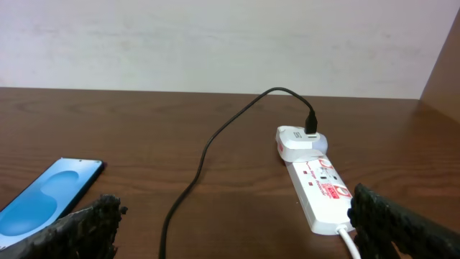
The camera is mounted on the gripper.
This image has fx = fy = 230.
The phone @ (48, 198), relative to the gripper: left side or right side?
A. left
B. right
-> A
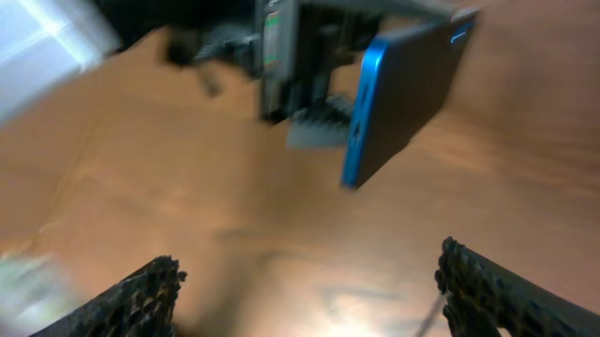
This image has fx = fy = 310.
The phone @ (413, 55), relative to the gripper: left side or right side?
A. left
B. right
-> B
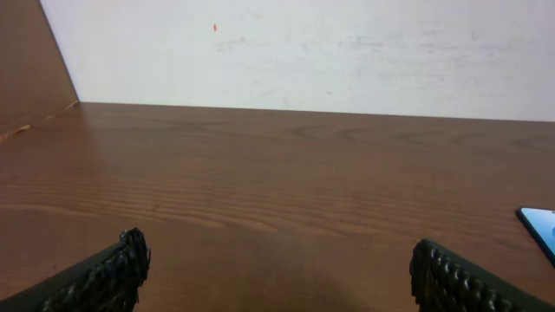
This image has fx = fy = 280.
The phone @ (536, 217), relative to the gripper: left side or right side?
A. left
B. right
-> B
